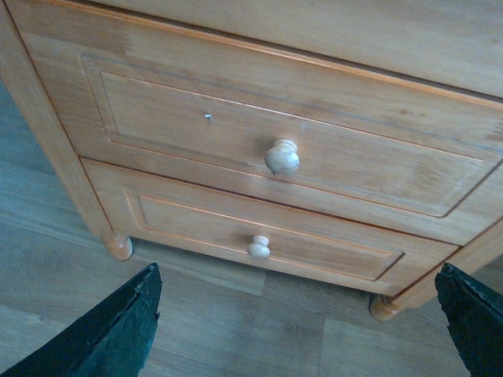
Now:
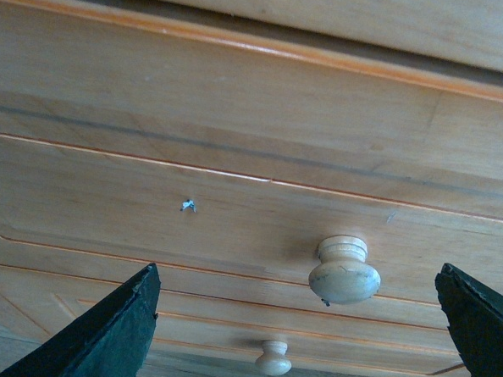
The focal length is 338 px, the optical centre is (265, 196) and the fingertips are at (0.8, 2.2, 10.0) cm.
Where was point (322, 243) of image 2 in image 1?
[273, 143]
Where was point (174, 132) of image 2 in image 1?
[203, 78]
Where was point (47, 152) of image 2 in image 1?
[147, 87]
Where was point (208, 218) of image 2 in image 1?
[217, 126]
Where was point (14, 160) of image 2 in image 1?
[131, 91]
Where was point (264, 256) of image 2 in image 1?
[246, 153]
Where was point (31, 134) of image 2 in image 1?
[142, 78]
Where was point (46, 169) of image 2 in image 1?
[144, 96]
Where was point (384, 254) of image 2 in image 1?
[306, 152]
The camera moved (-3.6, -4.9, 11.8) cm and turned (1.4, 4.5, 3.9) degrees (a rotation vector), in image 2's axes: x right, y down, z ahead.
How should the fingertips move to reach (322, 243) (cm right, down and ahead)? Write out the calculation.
In image 1: (273, 143)
Lens distortion: small
With the camera's turn undone = (273, 143) rotated by (-1.4, -4.5, -3.9) degrees = (243, 152)
Parallax in y = 152 - 243 = -91 px
Pixels from centre = 152 - 196 = -44 px
Depth = (focal length · move down - pixels from centre · move ahead) / parallax = (338 · (-4.9) - (-44) · 11.8) / (-91) = (-1656.2 - (-519.2)) / (-91) = -1137 / (-91) = 12.5 cm
Right of the camera = (x - centre x) · depth / focal length = (322 - 265) · 12.5 / 338 = 2.1 cm
Down from the camera = (y - centre y) · depth / focal length = (243 - 196) · 12.5 / 338 = 1.7 cm
Offset = (right, down, depth) - fingertips = (2.1, 1.7, 12.5) - (0.8, 2.2, 10.0) = (1.3, -0.5, 2.5) cm
Between the fingers? no
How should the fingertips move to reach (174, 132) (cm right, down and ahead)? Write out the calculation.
In image 1: (203, 78)
Lens distortion: too large to triangulate
Depth by eye ≈ 8.9 cm
Right of the camera = (x - centre x) · depth / focal length = (174 - 265) · 8.9 / 338 = -2.4 cm
Down from the camera = (y - centre y) · depth / focal length = (132 - 196) · 8.9 / 338 = -1.7 cm
Offset = (right, down, depth) - fingertips = (-2.4, -1.7, 8.9) - (0.8, 2.2, 10.0) = (-3.2, -3.9, -1.1) cm
Between the fingers? no
